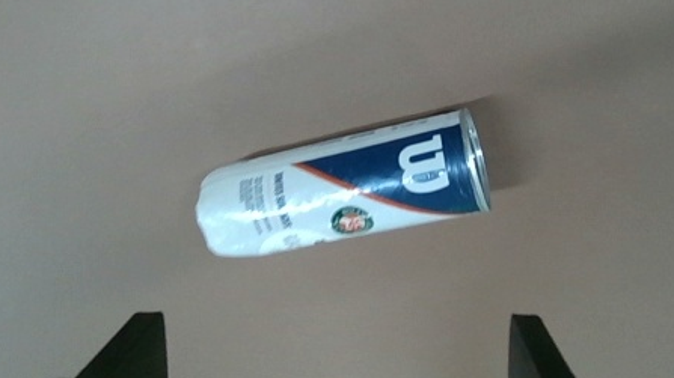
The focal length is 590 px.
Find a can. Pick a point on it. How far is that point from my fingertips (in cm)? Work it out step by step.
Where the fingertips would meet: at (337, 347), depth ≈ 16.4 cm
Can: at (415, 172), depth ≈ 38.3 cm
Ahead = object depth - fingertip depth = 38.3 - 16.4 = 21.9 cm
Right of the fingertips ≈ 3.7 cm
Down from the fingertips ≈ -3.3 cm
Total distance = √(ahead² + right² + down²) = √(21.9² + 3.7² + (-3.3)²) = 22.5 cm
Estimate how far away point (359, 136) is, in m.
0.418
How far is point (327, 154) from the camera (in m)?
0.412
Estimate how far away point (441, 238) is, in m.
0.479
